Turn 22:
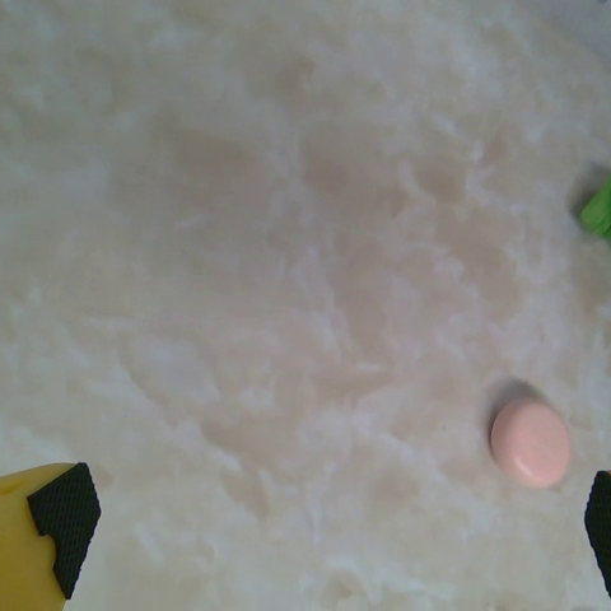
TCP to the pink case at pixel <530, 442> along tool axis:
15.2 centimeters
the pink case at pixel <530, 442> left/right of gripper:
right
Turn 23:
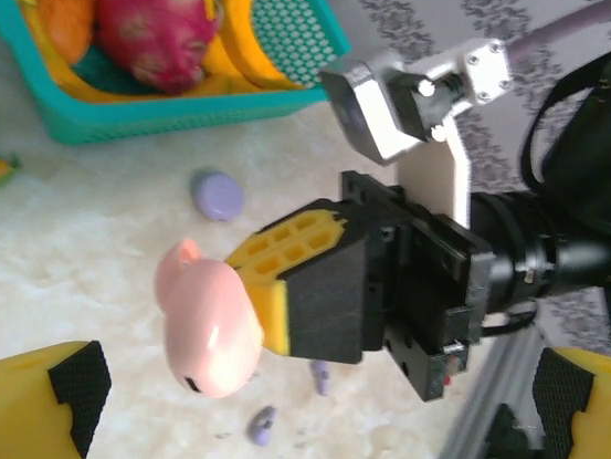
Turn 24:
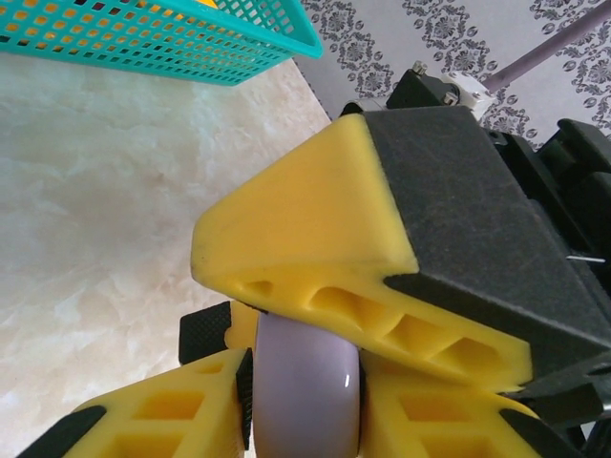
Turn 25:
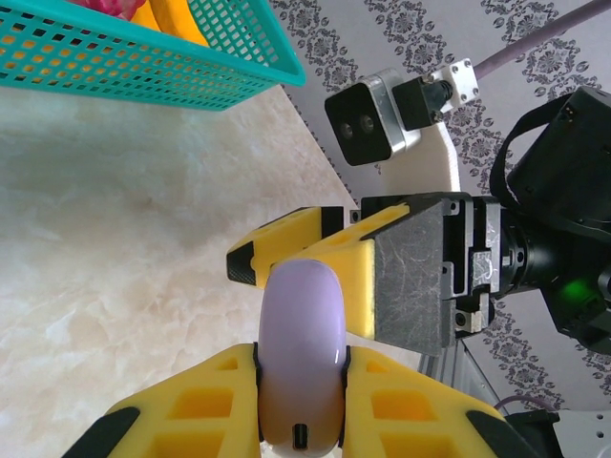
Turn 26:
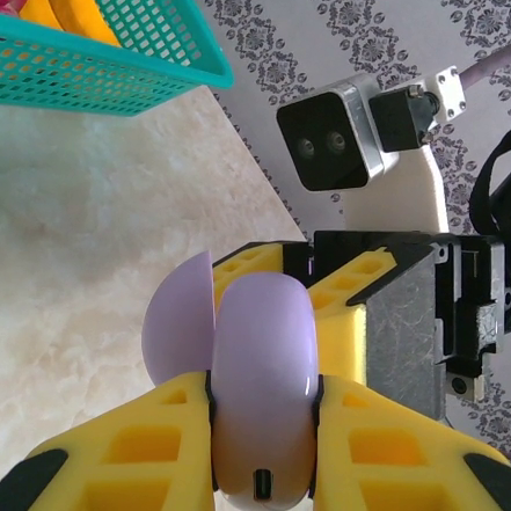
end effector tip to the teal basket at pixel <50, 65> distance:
28.2 centimeters
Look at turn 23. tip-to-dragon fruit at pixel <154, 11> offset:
left 13.9 centimeters / up 6.1 centimeters / forward 32.2 centimeters
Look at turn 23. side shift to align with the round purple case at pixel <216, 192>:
left 10.0 centimeters
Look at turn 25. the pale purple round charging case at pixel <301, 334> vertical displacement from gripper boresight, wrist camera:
up 1.7 centimeters
